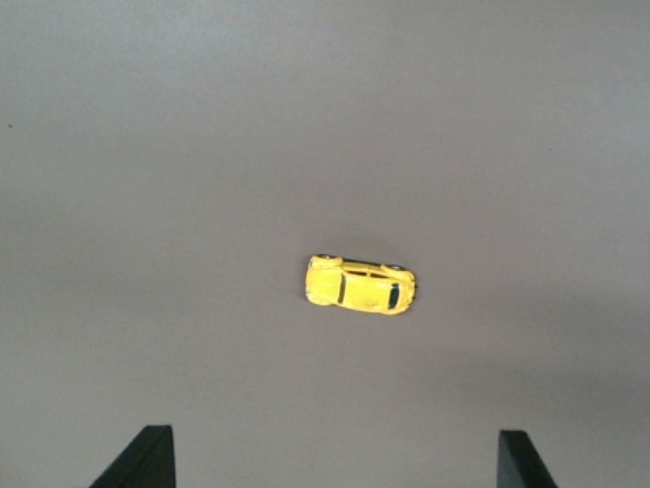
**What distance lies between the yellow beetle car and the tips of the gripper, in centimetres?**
35.8 cm in a straight line.

